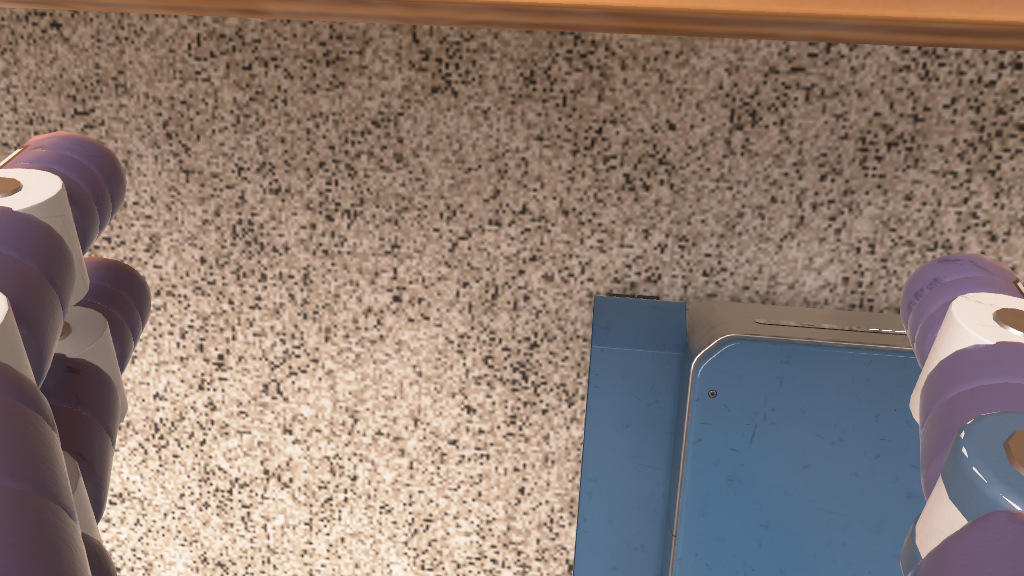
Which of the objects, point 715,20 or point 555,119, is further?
point 555,119

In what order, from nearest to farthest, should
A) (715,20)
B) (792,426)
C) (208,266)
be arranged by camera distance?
(715,20)
(792,426)
(208,266)

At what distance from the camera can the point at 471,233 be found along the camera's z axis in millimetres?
981

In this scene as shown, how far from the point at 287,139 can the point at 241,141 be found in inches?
2.53

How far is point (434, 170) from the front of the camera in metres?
0.970

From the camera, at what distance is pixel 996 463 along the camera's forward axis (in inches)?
3.01

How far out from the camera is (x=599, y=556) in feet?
2.731

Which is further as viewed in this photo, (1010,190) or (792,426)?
(1010,190)

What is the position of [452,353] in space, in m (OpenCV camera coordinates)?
(-0.082, 0.090, 1.016)

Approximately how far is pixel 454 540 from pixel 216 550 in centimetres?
36.8

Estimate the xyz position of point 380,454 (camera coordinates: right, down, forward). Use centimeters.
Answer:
(-18.9, 23.9, 105.7)

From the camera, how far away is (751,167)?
0.928 metres

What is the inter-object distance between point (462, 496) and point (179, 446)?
16.78 inches

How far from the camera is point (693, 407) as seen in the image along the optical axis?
0.723 m

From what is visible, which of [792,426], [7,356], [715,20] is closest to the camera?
[7,356]

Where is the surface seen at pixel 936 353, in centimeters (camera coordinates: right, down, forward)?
(6.3, 1.0, 10.9)

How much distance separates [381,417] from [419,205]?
30.7cm

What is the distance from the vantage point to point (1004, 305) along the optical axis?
10.9 cm

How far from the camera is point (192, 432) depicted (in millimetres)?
1081

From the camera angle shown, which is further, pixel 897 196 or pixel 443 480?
pixel 443 480

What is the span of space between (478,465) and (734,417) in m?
0.438

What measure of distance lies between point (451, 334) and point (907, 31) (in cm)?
82.6

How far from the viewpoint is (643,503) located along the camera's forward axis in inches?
32.13
